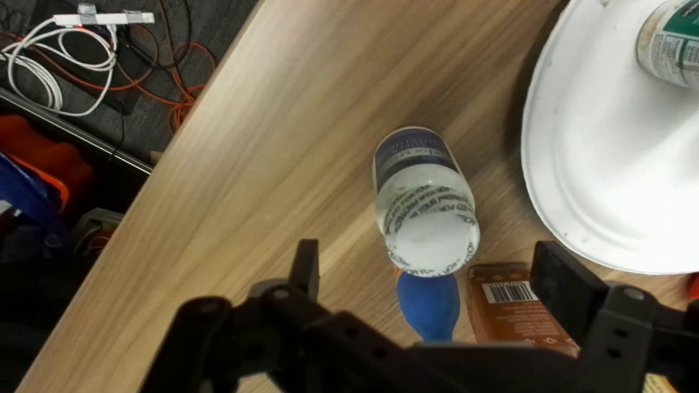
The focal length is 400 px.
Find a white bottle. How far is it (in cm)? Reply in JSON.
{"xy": [426, 206], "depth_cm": 16.2}
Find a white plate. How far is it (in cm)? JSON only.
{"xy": [610, 124], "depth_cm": 22.3}
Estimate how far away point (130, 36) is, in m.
1.226
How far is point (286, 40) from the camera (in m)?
0.210
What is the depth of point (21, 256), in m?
1.129
